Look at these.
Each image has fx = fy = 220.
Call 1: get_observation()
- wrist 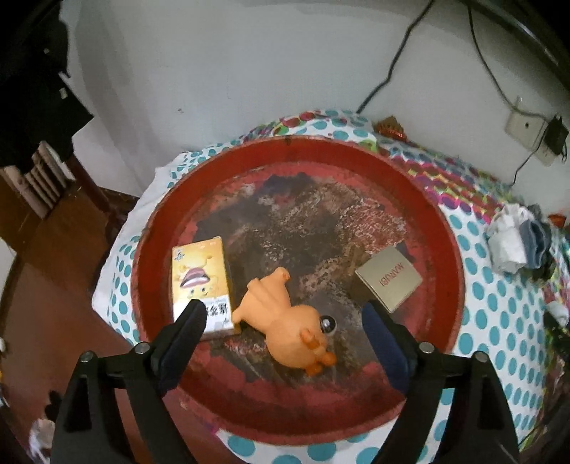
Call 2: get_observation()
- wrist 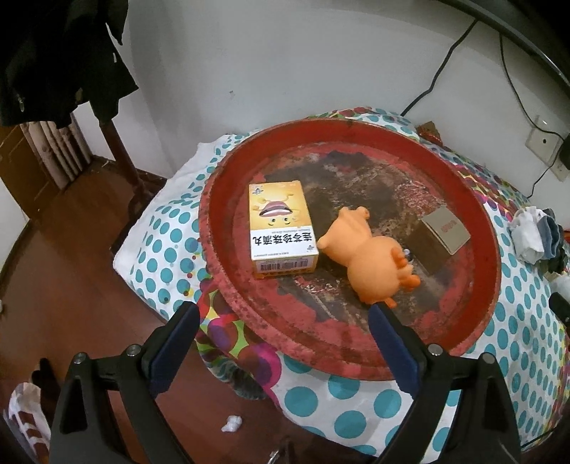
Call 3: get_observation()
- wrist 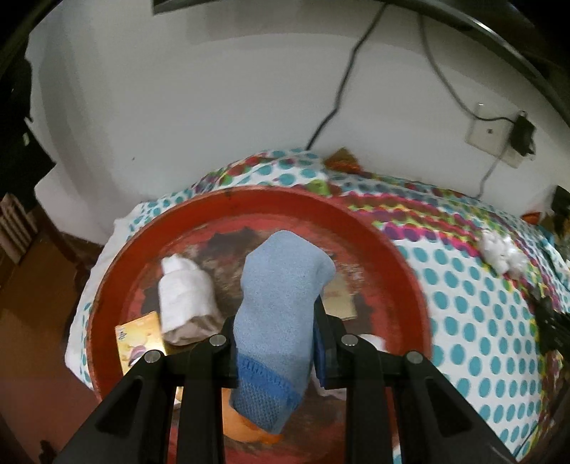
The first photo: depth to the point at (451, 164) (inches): 12
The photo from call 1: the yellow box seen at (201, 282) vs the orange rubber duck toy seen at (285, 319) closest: orange rubber duck toy
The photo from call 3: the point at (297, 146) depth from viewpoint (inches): 15
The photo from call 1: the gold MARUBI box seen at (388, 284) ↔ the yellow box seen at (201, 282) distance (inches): 6
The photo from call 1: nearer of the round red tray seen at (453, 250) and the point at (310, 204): round red tray seen at (453, 250)
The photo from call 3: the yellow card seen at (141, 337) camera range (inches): 6
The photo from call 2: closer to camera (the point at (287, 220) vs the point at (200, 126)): point at (287, 220)
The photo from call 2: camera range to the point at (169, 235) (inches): 14
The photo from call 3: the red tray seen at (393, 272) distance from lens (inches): 8
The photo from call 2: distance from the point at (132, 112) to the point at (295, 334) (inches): 47
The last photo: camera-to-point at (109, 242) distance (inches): 18
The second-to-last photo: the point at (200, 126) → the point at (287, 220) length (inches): 27
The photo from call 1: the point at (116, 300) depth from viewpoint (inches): 12
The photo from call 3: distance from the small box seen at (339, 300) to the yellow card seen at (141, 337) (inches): 7
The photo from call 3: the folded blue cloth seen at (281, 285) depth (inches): 4
